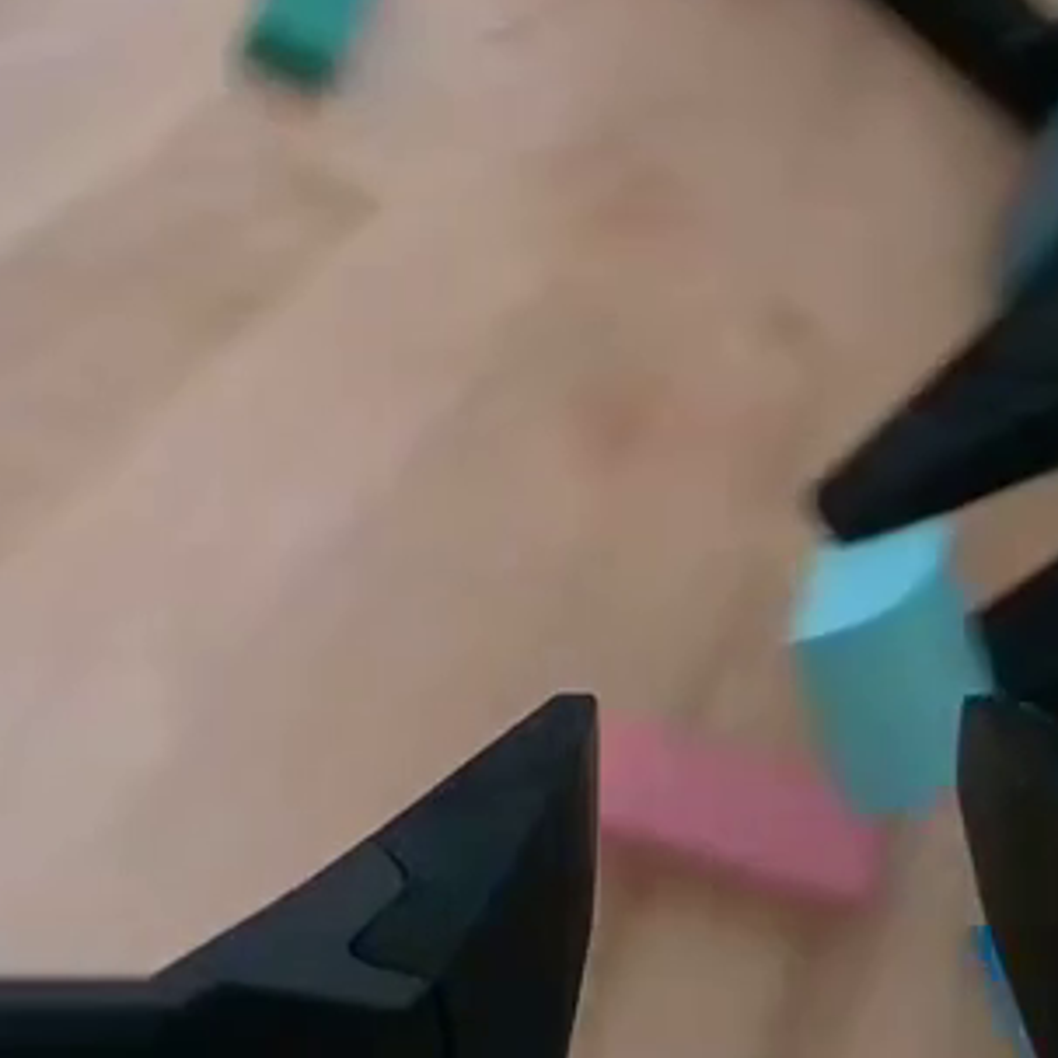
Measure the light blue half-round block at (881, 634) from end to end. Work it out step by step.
Actual size ≈ 3.5 cm
Endpoints: (856, 541), (929, 803)
Size in pixels = sqrt((929 - 856)^2 + (803 - 541)^2) = 272 px
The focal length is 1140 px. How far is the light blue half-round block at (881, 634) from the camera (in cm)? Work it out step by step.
Depth = focal length * actual size / size in pixels = 1140 * 3.5 / 272 = 14.7 cm
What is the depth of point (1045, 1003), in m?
0.084
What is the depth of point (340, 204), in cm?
29.7
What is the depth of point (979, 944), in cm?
29.4
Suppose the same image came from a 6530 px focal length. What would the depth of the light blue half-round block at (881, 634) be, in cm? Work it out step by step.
Depth = focal length * actual size / size in pixels = 6530 * 3.5 / 272 = 84.0 cm
